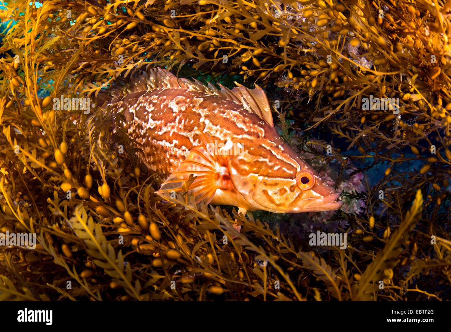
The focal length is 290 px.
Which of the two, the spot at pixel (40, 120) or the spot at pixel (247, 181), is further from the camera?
The spot at pixel (247, 181).
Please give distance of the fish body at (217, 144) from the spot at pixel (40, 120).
107 mm.
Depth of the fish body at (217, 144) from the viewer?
201 mm.
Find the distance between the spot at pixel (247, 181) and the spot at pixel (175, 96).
88 mm.
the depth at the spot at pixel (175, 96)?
223 mm.
